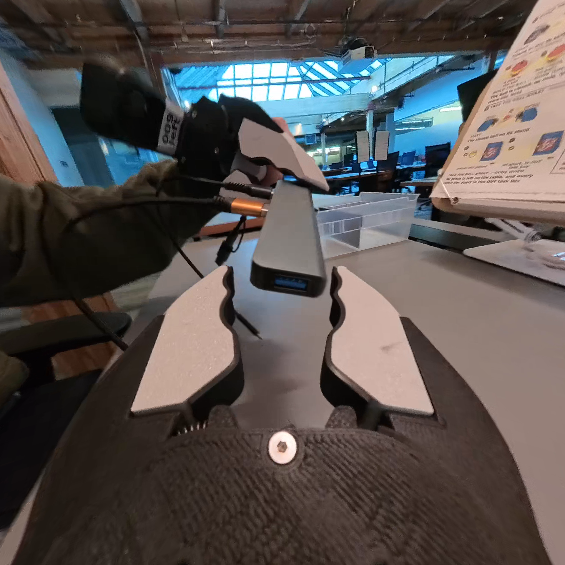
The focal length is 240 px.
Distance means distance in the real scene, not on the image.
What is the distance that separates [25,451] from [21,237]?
22.5cm

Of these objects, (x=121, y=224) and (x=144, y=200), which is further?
(x=121, y=224)

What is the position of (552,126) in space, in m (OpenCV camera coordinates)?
(0.337, -0.195, 0.296)

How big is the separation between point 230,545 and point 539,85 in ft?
1.797

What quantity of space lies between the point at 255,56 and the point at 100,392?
6041 mm

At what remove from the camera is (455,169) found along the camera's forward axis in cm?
39.4

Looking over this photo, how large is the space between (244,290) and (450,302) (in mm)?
302

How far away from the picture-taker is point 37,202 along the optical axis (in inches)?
10.92

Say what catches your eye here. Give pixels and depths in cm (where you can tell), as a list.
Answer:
- grey table (443, 321): 27.2 cm
- green sleeve (91, 229): 28.6 cm
- hub (287, 232): 12.2 cm
- thin loose plug (247, 327): 30.8 cm
- stand (504, 137): 34.1 cm
- clear plastic tray (367, 220)

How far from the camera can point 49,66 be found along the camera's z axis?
370.7 cm

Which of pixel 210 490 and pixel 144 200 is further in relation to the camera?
pixel 144 200

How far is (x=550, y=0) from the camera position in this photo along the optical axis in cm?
34.1

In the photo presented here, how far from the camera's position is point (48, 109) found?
3.960 meters

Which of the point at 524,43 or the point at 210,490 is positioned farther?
the point at 524,43

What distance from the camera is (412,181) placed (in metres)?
2.097

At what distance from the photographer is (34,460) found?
0.221m

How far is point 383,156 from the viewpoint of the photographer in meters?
2.968

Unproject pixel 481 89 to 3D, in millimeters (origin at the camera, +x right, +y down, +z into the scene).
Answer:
(1205, -1169, 1437)
